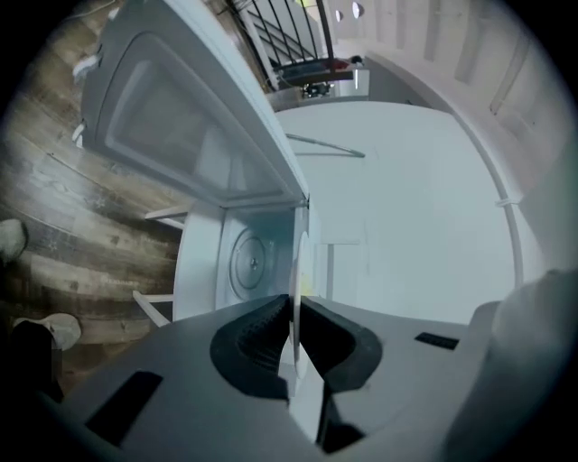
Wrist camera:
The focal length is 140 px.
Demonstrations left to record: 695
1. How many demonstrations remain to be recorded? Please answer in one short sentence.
There are 695 demonstrations left to record.
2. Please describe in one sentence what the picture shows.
A gripper with black fingertips is positioned at an open white appliance on a white surface, with a wood-look floor visible to the left.
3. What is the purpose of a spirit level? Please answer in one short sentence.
A spirit level shows whether a surface is horizontal or vertical.
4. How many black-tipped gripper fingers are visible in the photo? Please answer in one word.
Two
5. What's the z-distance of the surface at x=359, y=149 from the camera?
Roughly 718 mm.
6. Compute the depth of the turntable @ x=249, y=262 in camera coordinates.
Around 426 mm.
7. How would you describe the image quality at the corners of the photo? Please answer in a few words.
Dark, with heavy vignetting
